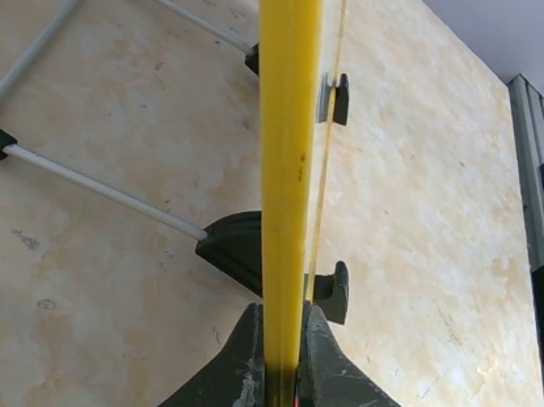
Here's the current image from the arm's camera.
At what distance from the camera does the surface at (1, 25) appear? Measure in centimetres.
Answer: ~25.5 cm
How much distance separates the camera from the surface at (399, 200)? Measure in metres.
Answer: ~0.391 m
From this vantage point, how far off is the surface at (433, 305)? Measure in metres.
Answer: ~0.344 m
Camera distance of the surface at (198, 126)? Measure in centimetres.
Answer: ~30.0 cm
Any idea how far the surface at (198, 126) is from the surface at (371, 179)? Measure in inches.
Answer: ~5.3 in
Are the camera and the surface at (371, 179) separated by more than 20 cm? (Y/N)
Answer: Y
